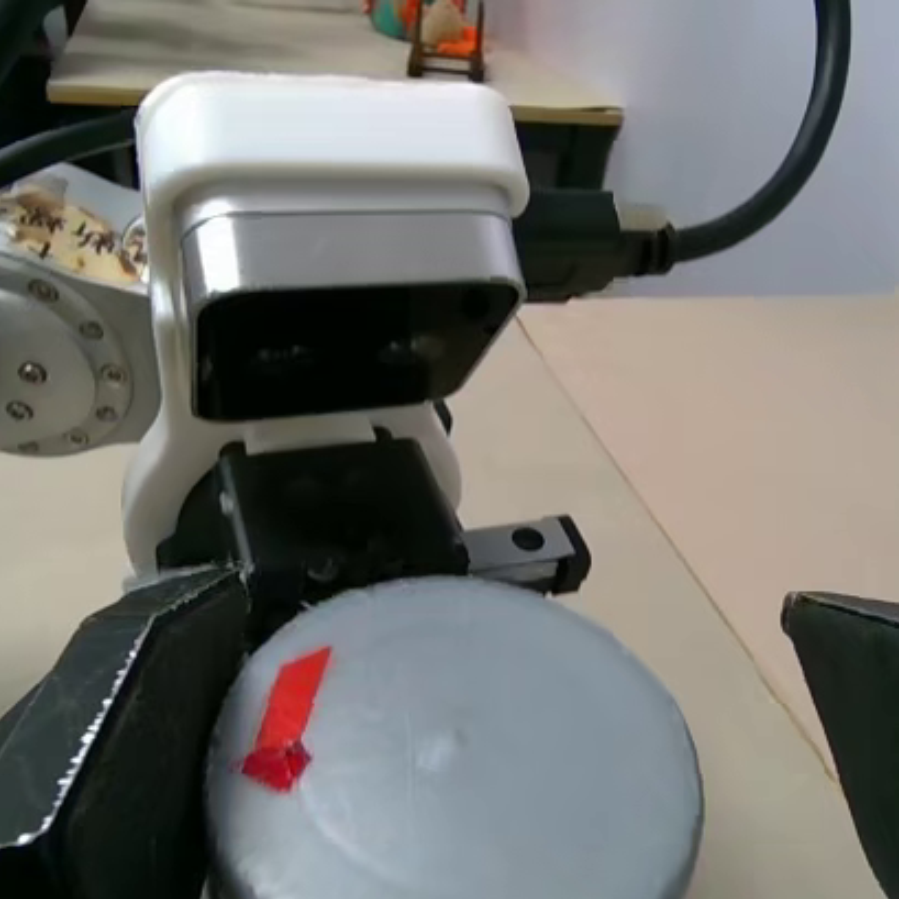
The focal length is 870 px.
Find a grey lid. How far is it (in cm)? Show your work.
Location: (495, 807)
Opposite edges: (220, 723), (697, 836)
Span in pixels = √((697 - 220)² + (836 - 723)²) = 490 px
True span ≈ 4.7 cm
Distance from the camera = focal length · true span / span in pixels = 870 · 4.7 / 490 = 8.3 cm
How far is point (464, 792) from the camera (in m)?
0.081
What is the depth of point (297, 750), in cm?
8.4
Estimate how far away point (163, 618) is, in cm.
7.5
